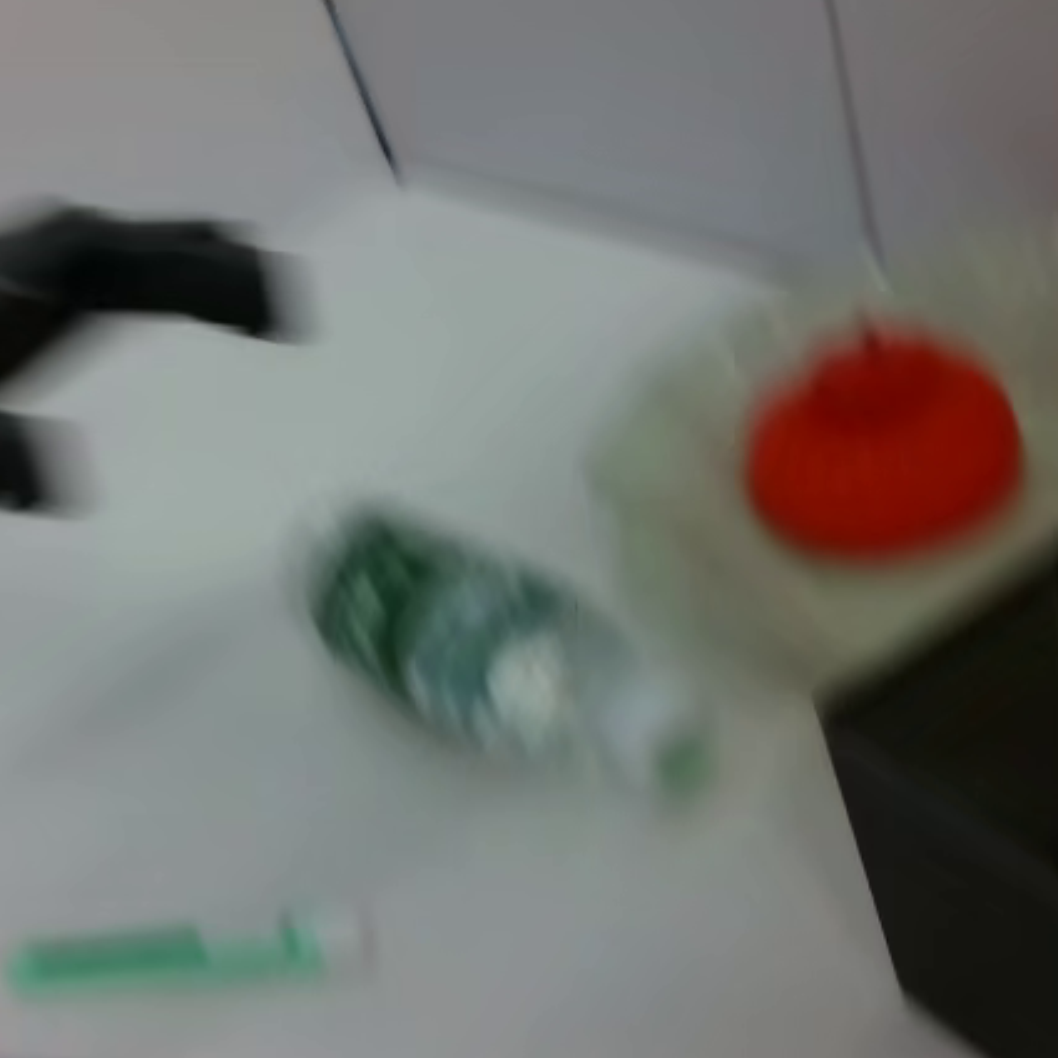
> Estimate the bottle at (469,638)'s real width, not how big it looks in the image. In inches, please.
2.2
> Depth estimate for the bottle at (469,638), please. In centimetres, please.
46.2
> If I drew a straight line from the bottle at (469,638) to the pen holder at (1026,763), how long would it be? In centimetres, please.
20.2
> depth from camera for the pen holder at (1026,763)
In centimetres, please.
28.9
